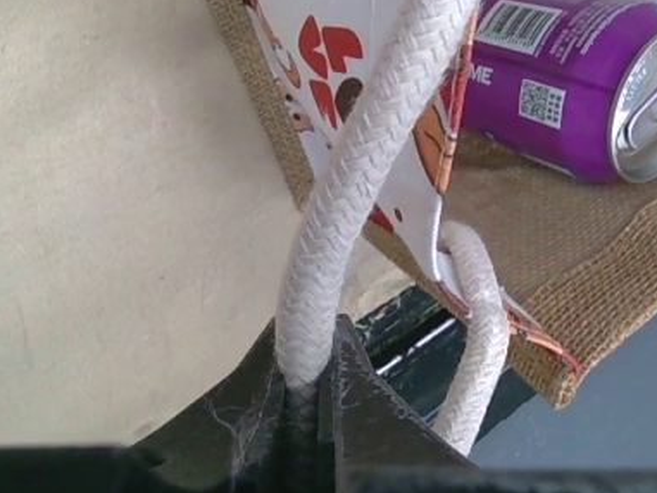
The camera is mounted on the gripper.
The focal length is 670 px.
I'm wondering how far the surface at <547, 412> is from the surface at <244, 85>. In cm, please. Just the number.

35.2

Please report the distance between the lens and the surface at <128, 300>. In cm, please. Just the number.

27.7

What's the camera's distance to the surface at <597, 133> (cm)? Just the number.

21.5

Not the pixel distance, the real one: how far is the surface at <128, 300> from the surface at <121, 266> (cm)? Just the number.

1.7

So how far away from us is the surface at <244, 85> in this picture (cm)? Just the number.

26.3

Tell me the distance from the viewpoint to the surface at <547, 412>. In cm, please. Just the number.

49.1

I need to know which is nearer the camera, the surface at <488, 376> or the surface at <121, 266>.

surface at <488, 376>

Where along the depth axis is the surface at <319, 321>, counting from the camera (cm)? Just the number.

10.3

